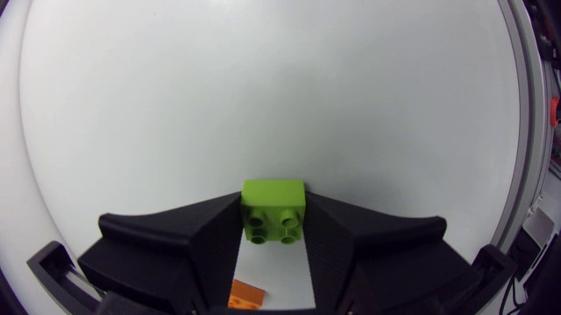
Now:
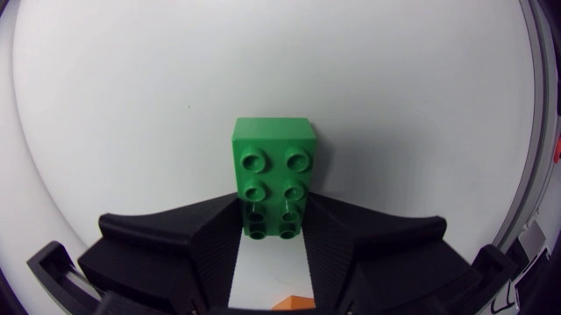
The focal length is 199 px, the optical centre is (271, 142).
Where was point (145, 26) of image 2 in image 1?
out of view
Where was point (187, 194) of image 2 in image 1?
[131, 102]
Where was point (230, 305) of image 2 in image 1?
hidden
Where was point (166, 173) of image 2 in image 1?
[121, 80]
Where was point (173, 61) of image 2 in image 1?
out of view
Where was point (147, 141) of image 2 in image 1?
[116, 50]
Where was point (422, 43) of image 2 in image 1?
out of view
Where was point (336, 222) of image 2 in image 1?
on the gripper
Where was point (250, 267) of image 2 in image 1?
hidden
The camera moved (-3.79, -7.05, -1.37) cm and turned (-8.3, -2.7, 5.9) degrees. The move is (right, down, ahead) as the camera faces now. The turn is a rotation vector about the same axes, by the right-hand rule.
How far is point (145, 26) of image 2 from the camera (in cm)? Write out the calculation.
In image 1: out of view, so can't triangulate
Estimated depth ≈ 8.1 cm
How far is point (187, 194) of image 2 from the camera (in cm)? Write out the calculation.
In image 1: (131, 102)
Lens distortion: too large to triangulate
Estimated depth ≈ 12.6 cm
